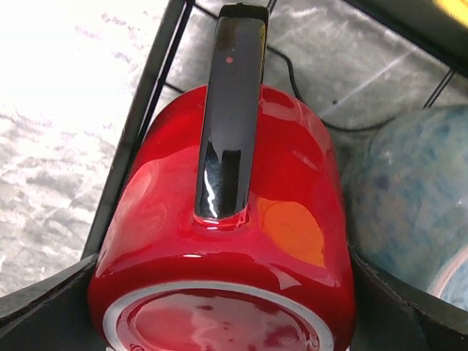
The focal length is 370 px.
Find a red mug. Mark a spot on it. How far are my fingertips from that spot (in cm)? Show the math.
Where the fingertips would meet: at (227, 256), depth ≈ 14.9 cm
Red mug: at (222, 283), depth ≈ 9.1 cm
Forward = object depth − fingertip depth = 9.1 − 14.9 = -5.8 cm
Right of the fingertips ≈ 0.1 cm
Down from the fingertips ≈ -0.1 cm
Straight-line distance = √(forward² + right² + down²) = √((-5.8)² + 0.1² + (-0.1)²) = 5.8 cm
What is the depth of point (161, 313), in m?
0.11
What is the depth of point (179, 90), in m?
0.20
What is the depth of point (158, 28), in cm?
18.2
